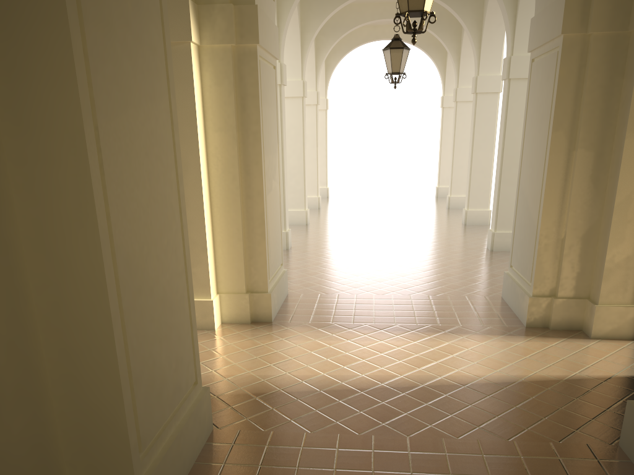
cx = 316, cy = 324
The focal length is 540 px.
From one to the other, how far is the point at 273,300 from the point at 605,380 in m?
4.33

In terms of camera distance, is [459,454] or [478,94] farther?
[478,94]

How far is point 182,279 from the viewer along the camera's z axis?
4.18 meters

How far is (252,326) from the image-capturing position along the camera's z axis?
7583 millimetres

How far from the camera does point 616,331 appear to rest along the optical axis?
271 inches

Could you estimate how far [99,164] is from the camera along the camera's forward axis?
293 centimetres

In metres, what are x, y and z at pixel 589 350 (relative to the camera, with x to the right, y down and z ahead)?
(3.29, 0.33, 6.55)

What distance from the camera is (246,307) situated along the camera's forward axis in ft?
25.0

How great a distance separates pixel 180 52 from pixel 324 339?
3.86 meters

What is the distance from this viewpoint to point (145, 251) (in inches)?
138

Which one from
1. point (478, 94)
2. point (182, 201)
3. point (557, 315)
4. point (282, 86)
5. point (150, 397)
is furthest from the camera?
point (478, 94)

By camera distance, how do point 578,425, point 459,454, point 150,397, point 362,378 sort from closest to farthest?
1. point 150,397
2. point 459,454
3. point 578,425
4. point 362,378

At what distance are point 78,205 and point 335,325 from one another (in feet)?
16.4

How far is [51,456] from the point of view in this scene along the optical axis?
3280 mm

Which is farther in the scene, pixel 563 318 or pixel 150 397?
pixel 563 318

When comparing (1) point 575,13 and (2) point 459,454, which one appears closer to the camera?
(2) point 459,454

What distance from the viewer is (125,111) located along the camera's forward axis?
10.4 feet

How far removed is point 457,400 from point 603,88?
13.5 ft

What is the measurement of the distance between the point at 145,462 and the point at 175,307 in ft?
3.75

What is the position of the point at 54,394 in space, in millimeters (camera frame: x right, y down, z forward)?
(-1581, 428, 3262)

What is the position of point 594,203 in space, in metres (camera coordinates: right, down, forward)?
(3.45, -1.49, 6.74)

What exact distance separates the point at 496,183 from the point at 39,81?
10.9 metres

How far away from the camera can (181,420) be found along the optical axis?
13.8 feet
